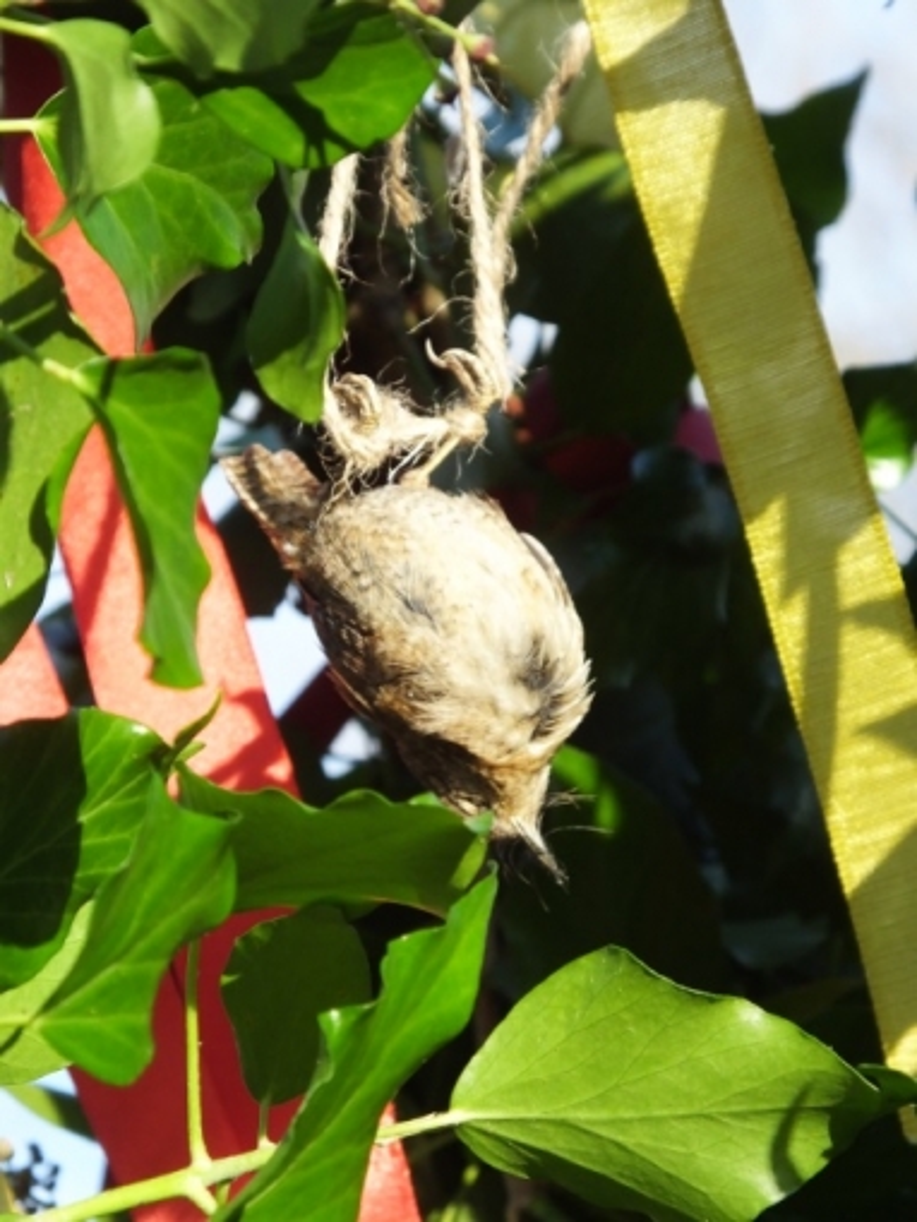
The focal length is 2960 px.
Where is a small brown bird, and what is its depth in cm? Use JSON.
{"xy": [435, 630], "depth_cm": 55.2}
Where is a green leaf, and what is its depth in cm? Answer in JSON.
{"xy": [370, 1069], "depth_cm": 45.7}
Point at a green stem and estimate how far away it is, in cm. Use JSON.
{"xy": [193, 1059], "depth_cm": 49.6}
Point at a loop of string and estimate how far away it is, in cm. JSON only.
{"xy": [483, 368], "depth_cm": 58.7}
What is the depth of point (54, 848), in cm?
51.0
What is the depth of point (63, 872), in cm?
50.9
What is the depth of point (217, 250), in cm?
51.6
